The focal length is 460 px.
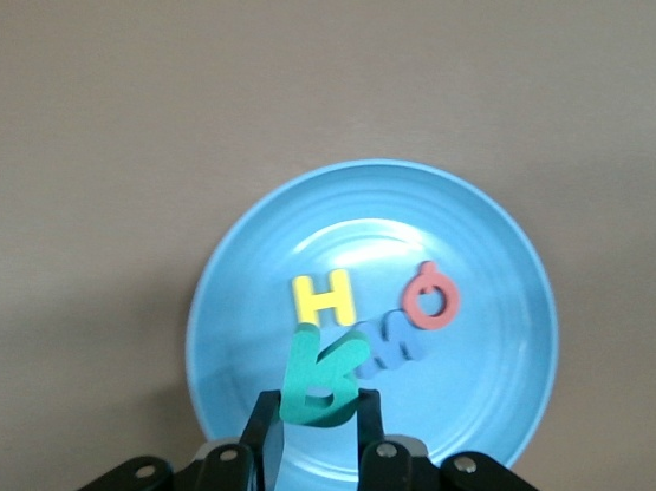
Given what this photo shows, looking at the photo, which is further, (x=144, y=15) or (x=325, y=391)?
(x=144, y=15)

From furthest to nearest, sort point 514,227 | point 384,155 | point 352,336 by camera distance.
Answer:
point 384,155
point 514,227
point 352,336

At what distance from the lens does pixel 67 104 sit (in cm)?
24.8

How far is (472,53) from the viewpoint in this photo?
26.9 cm

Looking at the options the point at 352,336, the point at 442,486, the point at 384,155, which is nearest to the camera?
the point at 442,486

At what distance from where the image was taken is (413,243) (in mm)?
259

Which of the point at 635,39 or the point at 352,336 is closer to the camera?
the point at 352,336

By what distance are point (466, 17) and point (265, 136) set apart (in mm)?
140

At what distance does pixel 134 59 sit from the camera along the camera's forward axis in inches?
9.91

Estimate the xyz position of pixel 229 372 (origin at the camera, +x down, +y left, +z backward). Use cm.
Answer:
(6.7, 5.2, -24.3)

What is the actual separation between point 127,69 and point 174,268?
0.11 m

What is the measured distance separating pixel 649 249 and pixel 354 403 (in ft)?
0.79

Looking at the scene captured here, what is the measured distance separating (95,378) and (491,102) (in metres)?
0.27

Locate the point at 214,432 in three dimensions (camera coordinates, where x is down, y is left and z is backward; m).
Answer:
(0.094, 0.057, -0.231)

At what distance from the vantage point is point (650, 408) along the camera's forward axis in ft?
0.90

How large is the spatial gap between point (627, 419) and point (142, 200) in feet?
1.04

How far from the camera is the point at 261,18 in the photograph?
10.15 inches

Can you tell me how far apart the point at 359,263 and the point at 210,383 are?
0.10 metres

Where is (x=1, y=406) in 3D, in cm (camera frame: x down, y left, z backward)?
(8.4, 16.9, -24.3)

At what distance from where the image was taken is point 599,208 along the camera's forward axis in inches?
10.82

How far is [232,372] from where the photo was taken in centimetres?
24.4

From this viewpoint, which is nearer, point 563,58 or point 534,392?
point 534,392

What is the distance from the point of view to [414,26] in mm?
266
